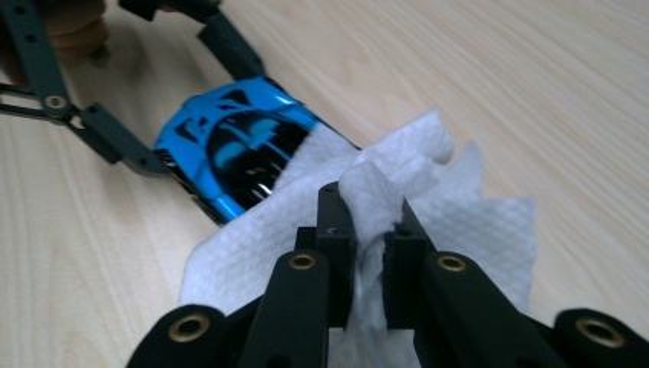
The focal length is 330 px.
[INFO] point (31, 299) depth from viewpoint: 5 inches.
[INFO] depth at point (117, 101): 8 inches.
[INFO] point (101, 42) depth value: 8 inches.
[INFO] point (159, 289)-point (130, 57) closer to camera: Point (159, 289).
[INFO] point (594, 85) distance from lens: 8 inches.
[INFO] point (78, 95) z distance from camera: 8 inches.
